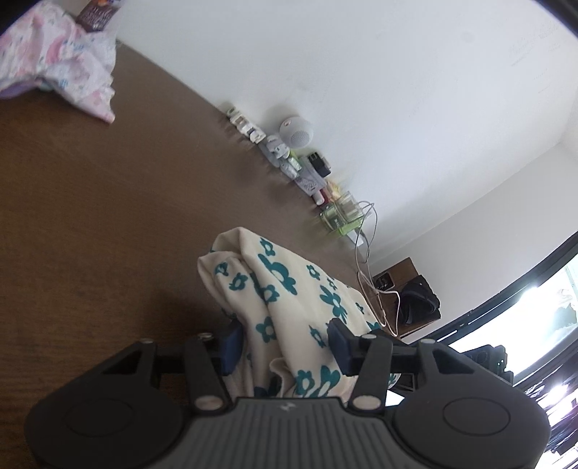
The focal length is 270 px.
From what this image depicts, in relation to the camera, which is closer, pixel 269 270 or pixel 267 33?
pixel 269 270

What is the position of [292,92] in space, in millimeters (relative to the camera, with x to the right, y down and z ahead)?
(10, -407, 555)

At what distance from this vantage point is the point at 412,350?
9.3 centimetres

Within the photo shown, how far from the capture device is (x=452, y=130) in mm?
833

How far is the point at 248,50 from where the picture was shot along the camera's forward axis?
424 mm

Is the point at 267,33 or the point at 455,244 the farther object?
the point at 455,244

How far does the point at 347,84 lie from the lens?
57.3 centimetres

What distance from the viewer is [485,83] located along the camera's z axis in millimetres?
625

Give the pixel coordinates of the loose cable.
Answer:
(369, 274)

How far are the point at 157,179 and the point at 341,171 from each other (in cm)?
75.0

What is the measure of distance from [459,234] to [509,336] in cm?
81.2

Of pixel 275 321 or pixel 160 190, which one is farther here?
pixel 160 190

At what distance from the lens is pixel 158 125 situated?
281 millimetres

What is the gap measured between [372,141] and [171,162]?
0.72 m

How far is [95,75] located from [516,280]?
2085mm

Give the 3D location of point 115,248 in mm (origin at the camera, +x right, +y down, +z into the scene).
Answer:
(-121, -9, 160)

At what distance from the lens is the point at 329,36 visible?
0.44 meters

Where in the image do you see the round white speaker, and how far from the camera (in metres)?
(296, 132), 0.595 metres

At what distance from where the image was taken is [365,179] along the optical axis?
961mm
